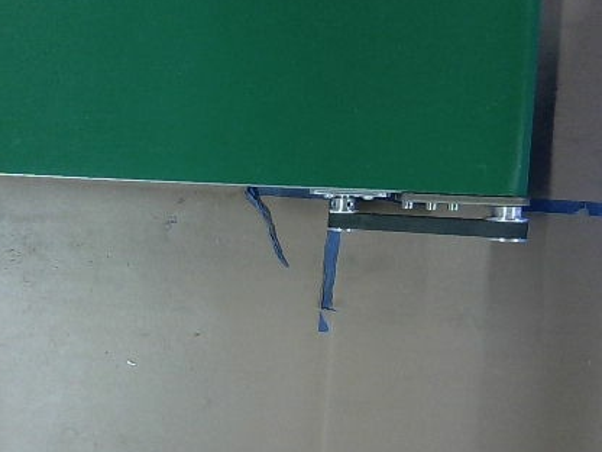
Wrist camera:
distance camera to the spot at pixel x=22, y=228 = 47.9 centimetres
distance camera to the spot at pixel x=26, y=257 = 48.1 centimetres
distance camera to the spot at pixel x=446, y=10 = 41.0 centimetres
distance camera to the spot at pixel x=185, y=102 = 40.8 centimetres
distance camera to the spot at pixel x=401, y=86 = 41.1 centimetres
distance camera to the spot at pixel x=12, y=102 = 40.5 centimetres
